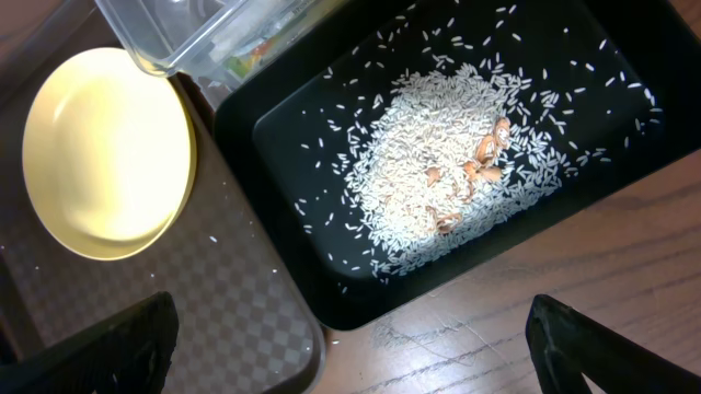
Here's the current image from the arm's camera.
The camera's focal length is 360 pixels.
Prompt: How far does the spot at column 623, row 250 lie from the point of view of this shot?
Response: 230 millimeters

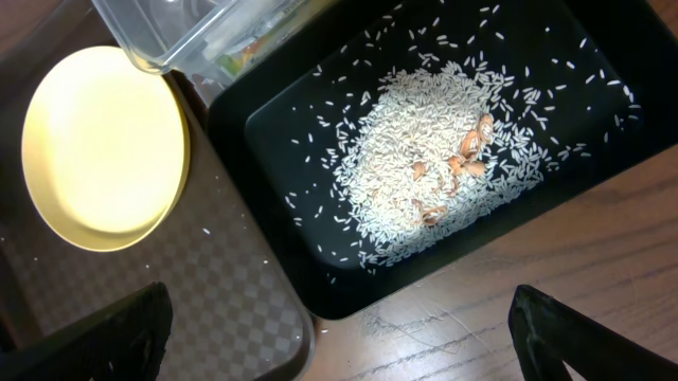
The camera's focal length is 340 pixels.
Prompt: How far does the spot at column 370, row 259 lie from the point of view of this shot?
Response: 268 millimeters

